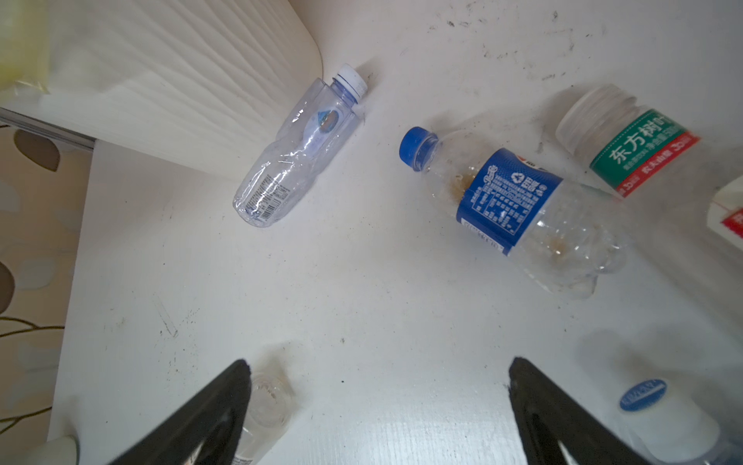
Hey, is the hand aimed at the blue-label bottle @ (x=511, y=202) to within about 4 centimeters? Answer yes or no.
No
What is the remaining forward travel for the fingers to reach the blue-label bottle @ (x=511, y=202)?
0.086 meters
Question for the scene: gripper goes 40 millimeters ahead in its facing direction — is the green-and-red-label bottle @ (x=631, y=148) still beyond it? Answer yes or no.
Yes
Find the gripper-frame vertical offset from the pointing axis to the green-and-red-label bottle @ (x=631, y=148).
0.059 meters up
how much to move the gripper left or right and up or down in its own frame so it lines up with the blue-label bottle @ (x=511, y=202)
0.080 meters right, 0.030 meters up
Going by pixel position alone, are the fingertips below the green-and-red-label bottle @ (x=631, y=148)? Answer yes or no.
Yes
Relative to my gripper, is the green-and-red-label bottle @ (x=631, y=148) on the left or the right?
Right
